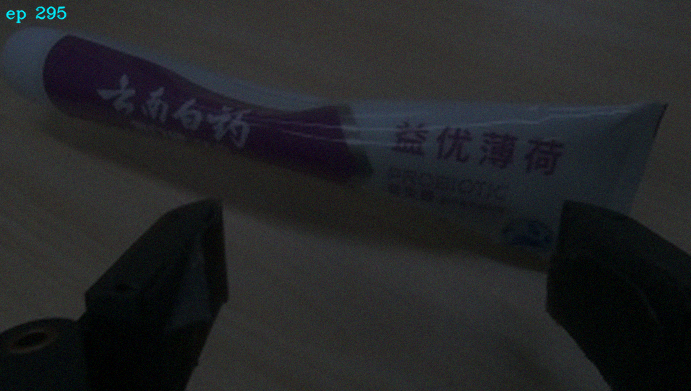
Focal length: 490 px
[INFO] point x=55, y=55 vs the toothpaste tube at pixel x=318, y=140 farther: point x=55, y=55
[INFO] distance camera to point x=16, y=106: 0.189 m
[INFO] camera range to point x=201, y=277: 0.085 m
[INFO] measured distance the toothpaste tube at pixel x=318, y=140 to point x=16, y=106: 0.139 m
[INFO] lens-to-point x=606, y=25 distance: 0.167 m
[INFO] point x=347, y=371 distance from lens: 0.128 m
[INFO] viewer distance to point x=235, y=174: 0.160 m
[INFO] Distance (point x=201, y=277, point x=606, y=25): 0.158 m
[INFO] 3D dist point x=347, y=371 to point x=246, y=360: 0.028 m
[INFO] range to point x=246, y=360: 0.133 m
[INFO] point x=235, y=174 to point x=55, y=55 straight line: 0.067 m
